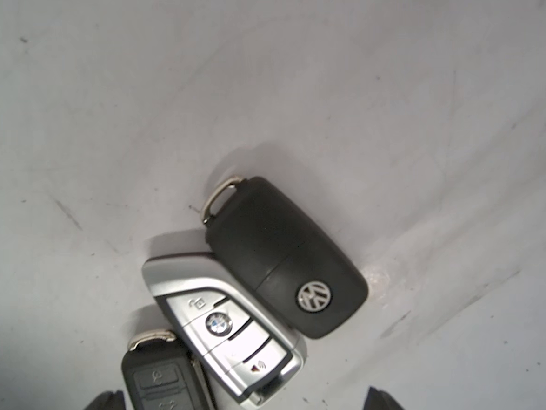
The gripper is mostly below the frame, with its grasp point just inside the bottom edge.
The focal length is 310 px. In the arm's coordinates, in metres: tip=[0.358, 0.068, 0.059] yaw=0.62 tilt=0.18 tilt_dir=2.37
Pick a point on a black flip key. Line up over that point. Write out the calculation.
Black flip key: pixel (276, 250)
Where the gripper would land: (251, 340)
Error right in the picture ≈ 0.008 m
Error up in the picture ≈ 0.037 m
Picture right, in the arm's axes = (cos(yaw), sin(yaw)) = (cos(0.62), sin(0.62)) = (0.814, 0.581)
Picture up, in the arm's axes = (-sin(yaw), cos(yaw)) = (-0.581, 0.814)
Move = error right × picture right + error up × picture up = 0.008 × (0.814, 0.581) + 0.037 × (-0.581, 0.814) = (-0.015, 0.035) m
New position = tip + move = (0.358, 0.068) + (-0.015, 0.035) = (0.343, 0.103) m
Distance to move = √((-0.015)² + 0.035²) = 0.038 m
Lined up to begin with (within 0.02 m)? 0.038 ≥ 0.02, so no
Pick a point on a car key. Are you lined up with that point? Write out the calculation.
Car key: pixel (164, 377)
Where the gripper would land: (251, 340)
Error right in the picture ≈ -0.037 m
Error up in the picture ≈ -0.017 m
Picture right, in the arm's axes = (cos(yaw), sin(yaw)) = (cos(0.62), sin(0.62)) = (0.814, 0.581)
Picture up, in the arm's axes = (-sin(yaw), cos(yaw)) = (-0.581, 0.814)
Move = error right × picture right + error up × picture up = -0.037 × (0.814, 0.581) + (-0.017) × (-0.581, 0.814) = (-0.020, -0.035) m
New position = tip + move = (0.358, 0.068) + (-0.020, -0.035) = (0.338, 0.033) m
Distance to move = √((-0.020)² + (-0.035)²) = 0.040 m
Lined up (within 0.02 m)? 0.040 ≥ 0.02, so no
